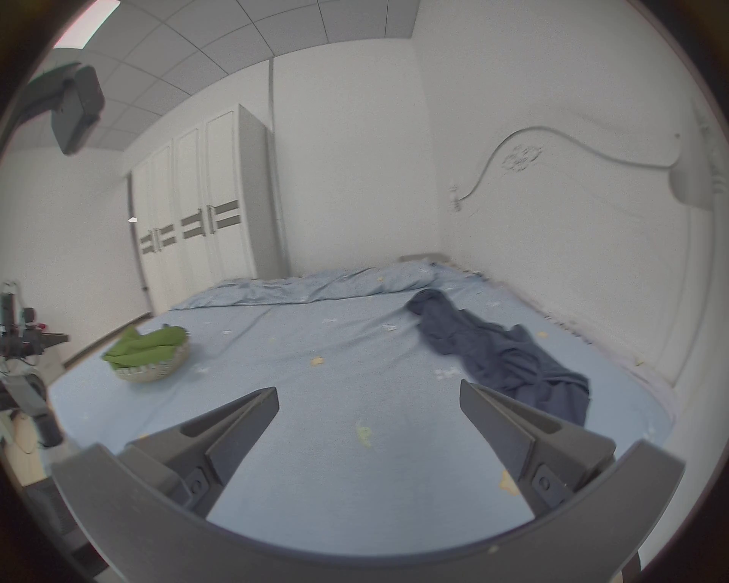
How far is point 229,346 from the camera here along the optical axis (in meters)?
0.544

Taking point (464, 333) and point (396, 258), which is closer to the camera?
point (464, 333)

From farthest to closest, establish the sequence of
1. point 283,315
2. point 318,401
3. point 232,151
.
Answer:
point 232,151 > point 283,315 > point 318,401

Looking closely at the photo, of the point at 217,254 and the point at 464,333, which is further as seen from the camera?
the point at 217,254

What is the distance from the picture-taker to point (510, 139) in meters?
0.536

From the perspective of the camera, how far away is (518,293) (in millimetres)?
682

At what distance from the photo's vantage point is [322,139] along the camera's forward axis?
5.172 feet

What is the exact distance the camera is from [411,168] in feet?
5.379

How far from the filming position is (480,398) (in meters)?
0.067

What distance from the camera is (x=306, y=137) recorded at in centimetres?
157.0

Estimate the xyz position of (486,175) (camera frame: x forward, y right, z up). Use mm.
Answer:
(777, 605, 573)

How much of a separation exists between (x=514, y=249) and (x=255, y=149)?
6.764ft

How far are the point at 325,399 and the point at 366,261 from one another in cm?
166.7

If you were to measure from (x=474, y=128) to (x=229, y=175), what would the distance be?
1727 millimetres

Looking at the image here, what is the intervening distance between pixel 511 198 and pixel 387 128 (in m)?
1.509

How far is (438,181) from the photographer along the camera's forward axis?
1.525 meters

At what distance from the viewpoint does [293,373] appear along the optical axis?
42.1 cm

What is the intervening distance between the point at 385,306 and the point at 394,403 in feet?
1.500

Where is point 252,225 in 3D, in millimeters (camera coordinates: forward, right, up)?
(1428, -907, 545)

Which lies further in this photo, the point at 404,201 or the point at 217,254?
the point at 404,201

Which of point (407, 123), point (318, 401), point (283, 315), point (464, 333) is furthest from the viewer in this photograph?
point (407, 123)

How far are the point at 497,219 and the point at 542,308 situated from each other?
0.454 metres

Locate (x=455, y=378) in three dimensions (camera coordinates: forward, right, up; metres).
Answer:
(0.352, 0.183, -0.171)
